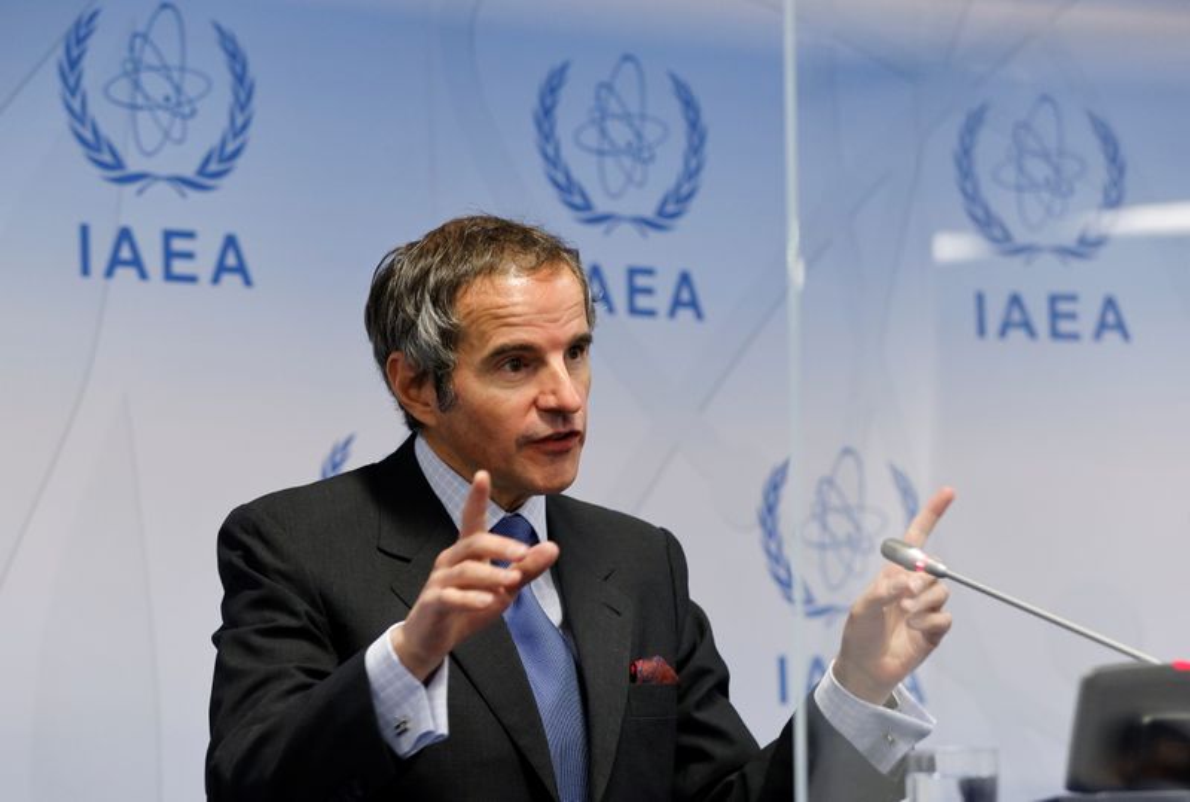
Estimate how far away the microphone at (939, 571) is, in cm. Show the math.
Edge pixels: (880, 544), (1150, 664)
Physical size across the view: about 21.2 cm
Apparent size = sqrt((1150 - 880)^2 + (664 - 544)^2) = 295 px
Focal length: about 4260 px
Distance = focal length * physical size / apparent size = 4260 * 21.2 / 295 = 306.1 cm
